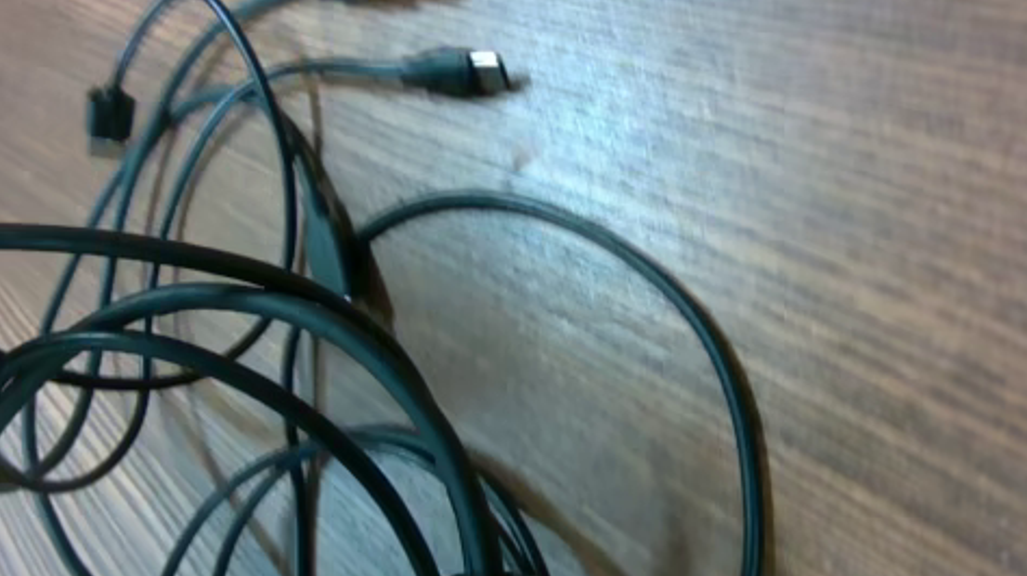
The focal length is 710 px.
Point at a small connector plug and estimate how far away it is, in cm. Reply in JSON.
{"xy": [109, 102], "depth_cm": 25.2}
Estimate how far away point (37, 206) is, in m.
0.30
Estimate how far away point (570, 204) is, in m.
0.15
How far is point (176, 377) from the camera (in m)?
0.23
